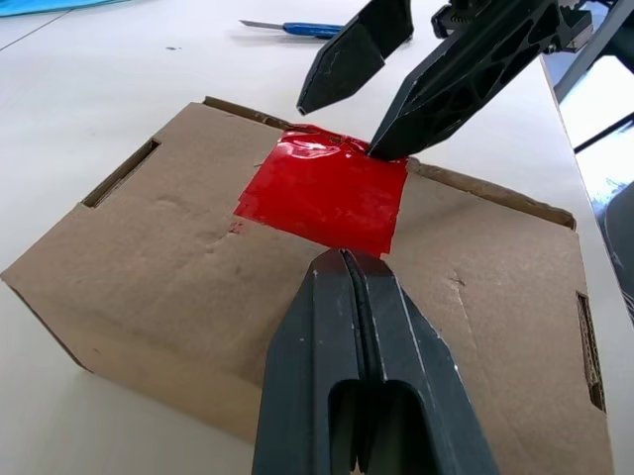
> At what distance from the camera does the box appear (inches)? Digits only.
3.7
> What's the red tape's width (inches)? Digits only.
1.8
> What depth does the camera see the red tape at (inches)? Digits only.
5.0
